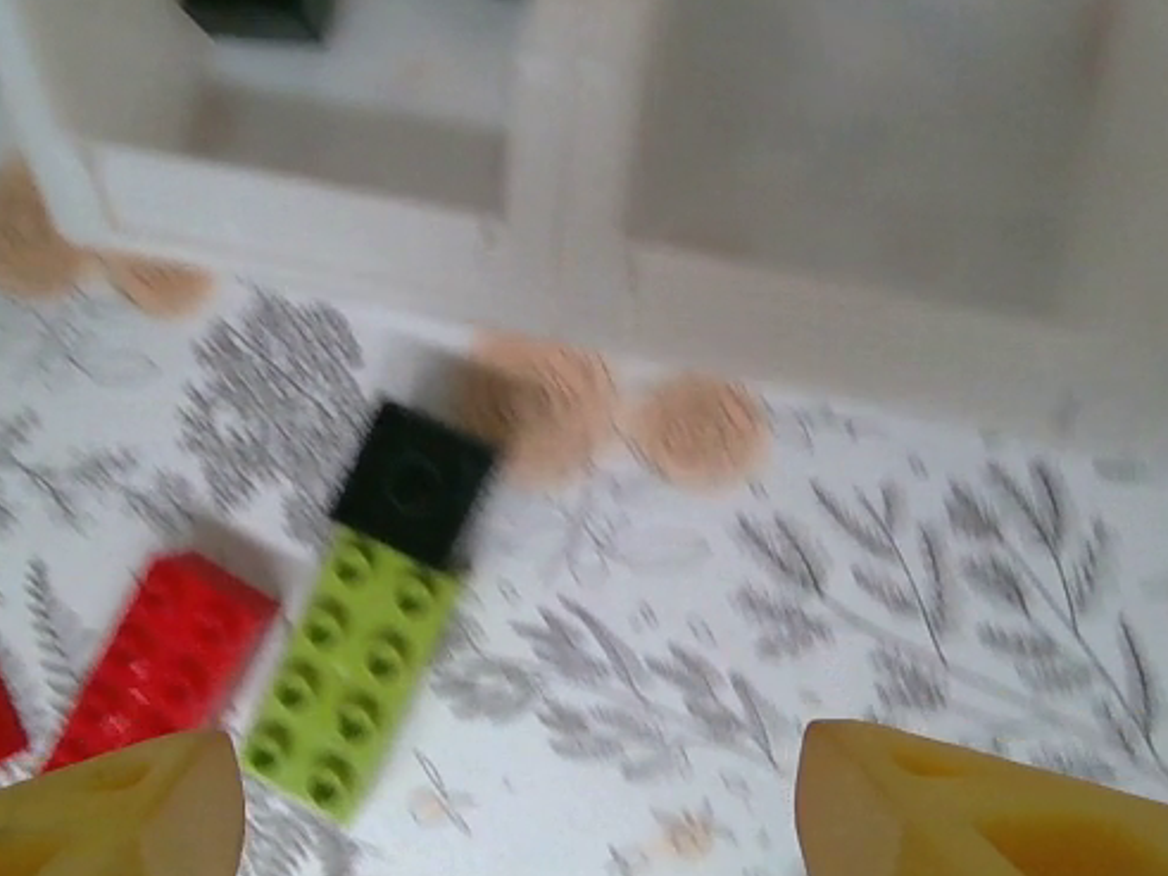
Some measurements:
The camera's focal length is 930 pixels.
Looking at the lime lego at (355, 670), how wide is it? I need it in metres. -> 0.031 m
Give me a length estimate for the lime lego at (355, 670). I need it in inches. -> 2.4 in
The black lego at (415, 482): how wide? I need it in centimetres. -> 3.0 cm
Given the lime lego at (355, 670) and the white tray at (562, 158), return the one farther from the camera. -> The lime lego
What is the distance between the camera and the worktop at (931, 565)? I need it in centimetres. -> 21.8 cm
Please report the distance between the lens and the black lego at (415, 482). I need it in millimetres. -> 214 mm
